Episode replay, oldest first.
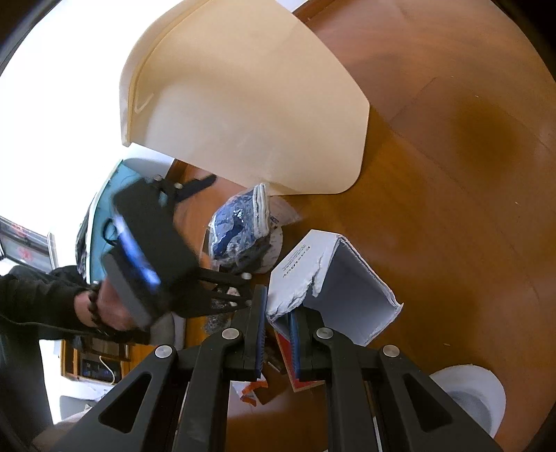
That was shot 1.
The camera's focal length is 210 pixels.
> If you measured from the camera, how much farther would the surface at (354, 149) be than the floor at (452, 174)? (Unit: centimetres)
7.1 cm
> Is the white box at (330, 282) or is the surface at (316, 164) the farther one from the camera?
The surface at (316, 164)
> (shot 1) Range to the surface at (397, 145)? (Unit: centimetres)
20.5 cm
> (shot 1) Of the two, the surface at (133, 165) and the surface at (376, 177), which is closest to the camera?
The surface at (376, 177)
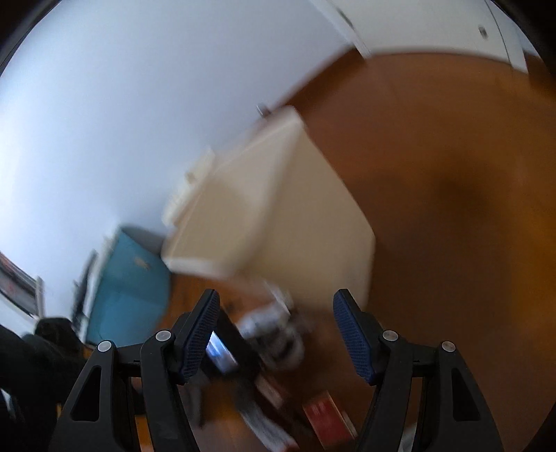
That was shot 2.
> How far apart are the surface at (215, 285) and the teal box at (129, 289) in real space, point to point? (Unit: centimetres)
42.3 cm
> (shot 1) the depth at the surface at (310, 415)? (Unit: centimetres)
18.3 cm
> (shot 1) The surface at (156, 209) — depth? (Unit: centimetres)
10.4 cm
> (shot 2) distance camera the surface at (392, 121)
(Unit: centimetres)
46.1 cm
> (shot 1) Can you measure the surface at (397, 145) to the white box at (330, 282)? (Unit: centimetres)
18.9 cm
